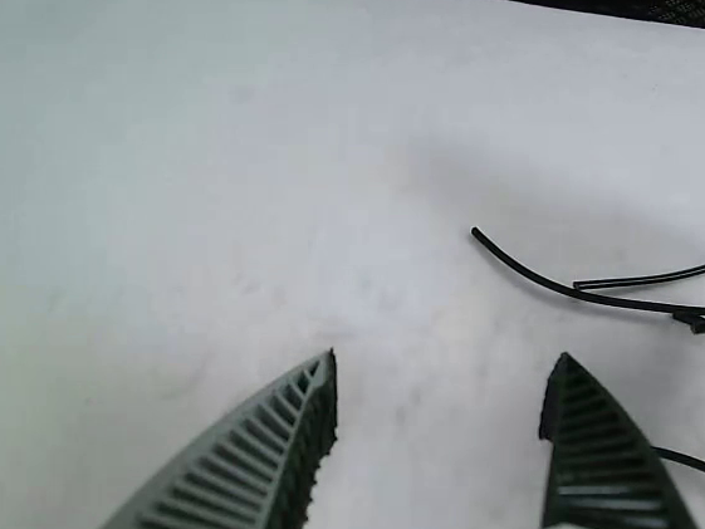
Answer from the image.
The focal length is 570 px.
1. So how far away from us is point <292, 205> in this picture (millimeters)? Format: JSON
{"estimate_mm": 262}
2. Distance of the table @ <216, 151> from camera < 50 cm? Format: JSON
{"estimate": true}
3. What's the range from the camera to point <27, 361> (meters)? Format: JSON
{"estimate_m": 0.223}
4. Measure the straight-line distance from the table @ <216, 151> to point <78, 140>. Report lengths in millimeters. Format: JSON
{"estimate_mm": 70}
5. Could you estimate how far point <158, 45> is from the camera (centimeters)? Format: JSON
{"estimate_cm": 32.2}
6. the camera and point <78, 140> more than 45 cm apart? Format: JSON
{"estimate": false}
